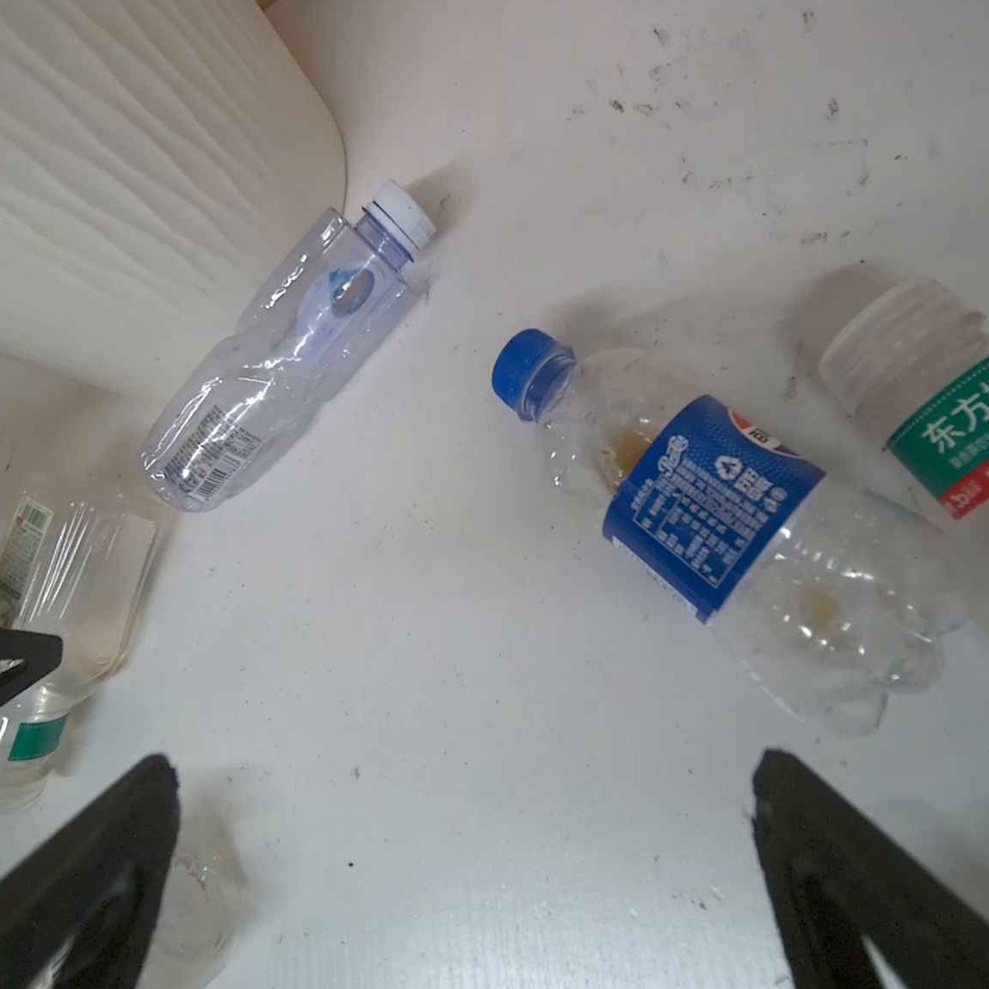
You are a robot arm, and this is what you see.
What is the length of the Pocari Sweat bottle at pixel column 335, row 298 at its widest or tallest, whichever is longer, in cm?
18.1
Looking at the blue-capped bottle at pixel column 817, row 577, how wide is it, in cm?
5.3
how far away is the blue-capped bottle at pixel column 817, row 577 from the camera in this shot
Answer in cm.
15.3
